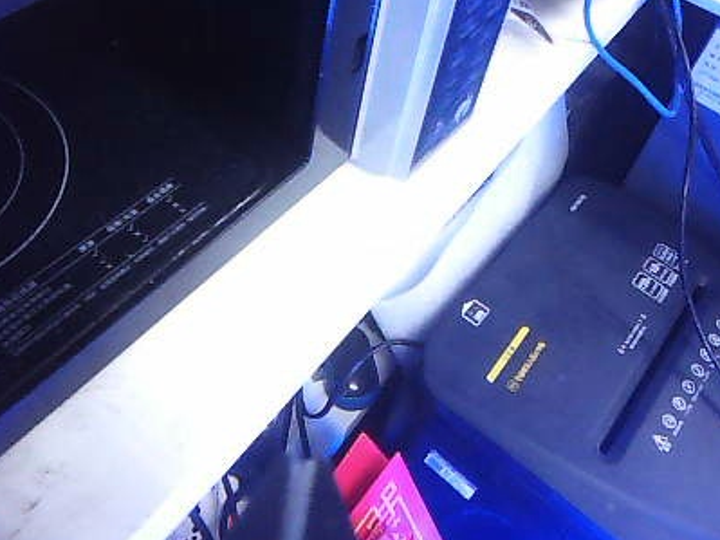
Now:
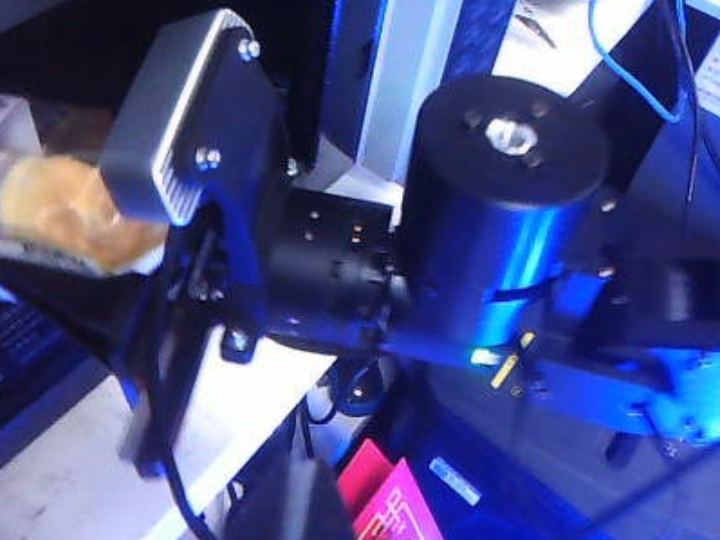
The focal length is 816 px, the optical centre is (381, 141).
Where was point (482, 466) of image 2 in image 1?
[477, 460]
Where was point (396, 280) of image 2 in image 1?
moved
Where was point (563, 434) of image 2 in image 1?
[558, 428]
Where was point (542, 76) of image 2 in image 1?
[538, 72]
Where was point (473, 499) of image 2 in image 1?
[468, 493]
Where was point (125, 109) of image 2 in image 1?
moved
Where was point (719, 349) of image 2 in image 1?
moved
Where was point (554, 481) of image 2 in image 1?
[549, 475]
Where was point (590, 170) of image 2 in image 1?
moved
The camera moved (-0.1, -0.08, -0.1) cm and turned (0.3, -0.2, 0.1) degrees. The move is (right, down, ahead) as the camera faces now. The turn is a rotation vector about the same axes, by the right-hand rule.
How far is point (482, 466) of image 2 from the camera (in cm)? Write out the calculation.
In image 1: (477, 460)
Lens distortion: small
Without the rotation = (477, 460) rotated by (-0.3, 0.2, -0.1) degrees = (481, 465)
Parallax in x = 481 - 482 = -1 px, too small to triangulate
Estimated depth ~ 69.1 cm
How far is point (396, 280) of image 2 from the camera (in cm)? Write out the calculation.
In image 1: it moved, so can't triangulate
Estimated depth ~ 29.0 cm
